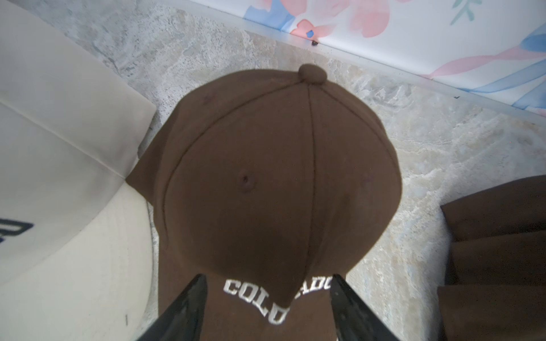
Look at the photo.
Prompt: What horizontal-and-vertical displacement aligns the gripper with the lone brown cap seen at <274, 177>? No need to be exact. Answer in a sentence.
Response: The lateral and vertical move bringing the gripper in line with the lone brown cap seen at <274, 177> is 0 in to the right and 2 in up.

Prompt: How distant is the cream cap seen at <59, 141> from the gripper fingertips? No need to be exact. Reply in plain English.
Response: Straight-line range from the fingertips to the cream cap seen at <59, 141>: 5 in.

Prompt: Would a 1.1 in advance of the TCP along its approach vector fall short of the lone brown cap seen at <274, 177>? Reply YES or NO.
Response: NO

